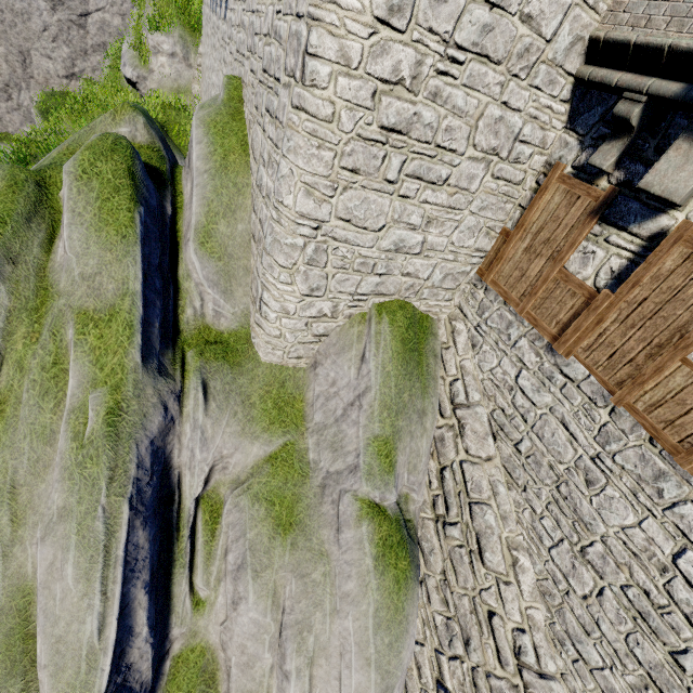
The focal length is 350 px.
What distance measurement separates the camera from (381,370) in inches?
249

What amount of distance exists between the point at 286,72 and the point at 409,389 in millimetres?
5321

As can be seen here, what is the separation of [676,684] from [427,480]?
14.3ft

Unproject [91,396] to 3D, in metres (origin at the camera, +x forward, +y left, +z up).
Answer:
(5.13, 3.77, -0.75)

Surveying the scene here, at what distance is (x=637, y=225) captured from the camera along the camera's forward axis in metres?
4.68

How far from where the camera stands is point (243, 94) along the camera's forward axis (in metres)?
7.58

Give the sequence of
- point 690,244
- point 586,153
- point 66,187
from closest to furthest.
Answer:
point 690,244 → point 586,153 → point 66,187

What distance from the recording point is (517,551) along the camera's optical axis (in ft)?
20.3

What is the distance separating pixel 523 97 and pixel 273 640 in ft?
32.2

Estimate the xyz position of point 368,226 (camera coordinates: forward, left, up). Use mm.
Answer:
(5480, -351, 1892)

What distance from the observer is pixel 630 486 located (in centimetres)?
470

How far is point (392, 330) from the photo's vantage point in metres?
6.46

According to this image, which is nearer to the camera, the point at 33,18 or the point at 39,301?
the point at 39,301

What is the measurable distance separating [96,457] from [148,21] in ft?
75.4

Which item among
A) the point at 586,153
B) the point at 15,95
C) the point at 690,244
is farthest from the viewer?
the point at 15,95

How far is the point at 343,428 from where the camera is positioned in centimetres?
648

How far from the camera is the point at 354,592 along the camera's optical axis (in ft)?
19.2

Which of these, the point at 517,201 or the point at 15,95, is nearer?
the point at 517,201

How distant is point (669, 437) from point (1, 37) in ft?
149

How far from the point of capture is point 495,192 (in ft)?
19.2

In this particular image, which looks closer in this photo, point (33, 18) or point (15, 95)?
point (33, 18)

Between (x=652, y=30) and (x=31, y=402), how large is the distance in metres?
9.53

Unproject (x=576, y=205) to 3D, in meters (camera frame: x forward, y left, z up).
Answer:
(5.29, -3.51, 2.16)
